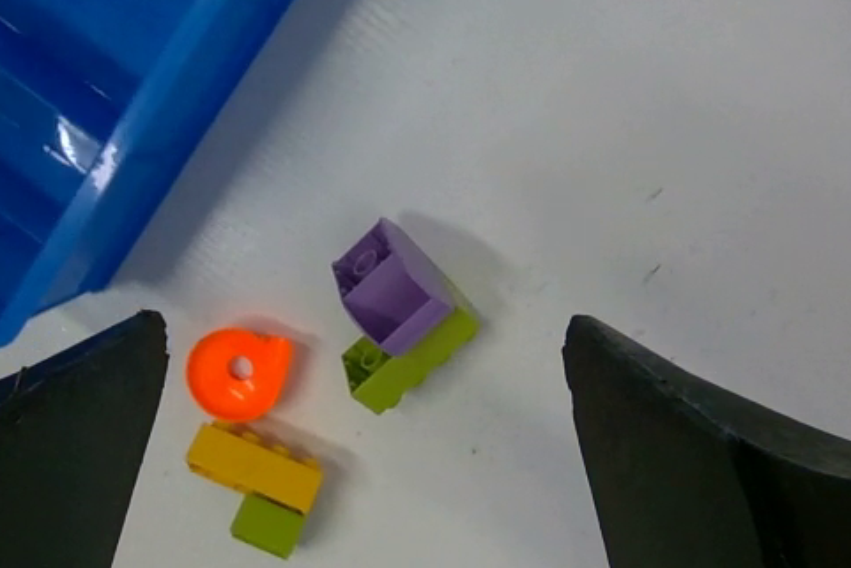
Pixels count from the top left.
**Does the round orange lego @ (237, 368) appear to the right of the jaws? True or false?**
false

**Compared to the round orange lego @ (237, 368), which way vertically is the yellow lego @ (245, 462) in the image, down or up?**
down

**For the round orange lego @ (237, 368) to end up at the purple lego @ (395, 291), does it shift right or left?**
right

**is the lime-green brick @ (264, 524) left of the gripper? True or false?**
true

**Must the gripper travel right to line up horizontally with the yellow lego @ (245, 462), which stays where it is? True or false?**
false

